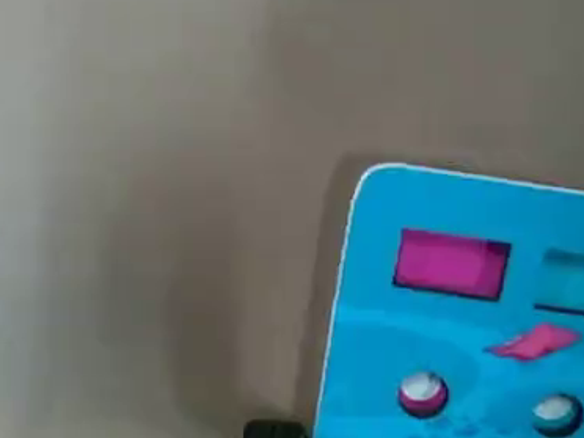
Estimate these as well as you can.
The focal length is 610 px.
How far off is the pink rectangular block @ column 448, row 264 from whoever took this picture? 140 mm
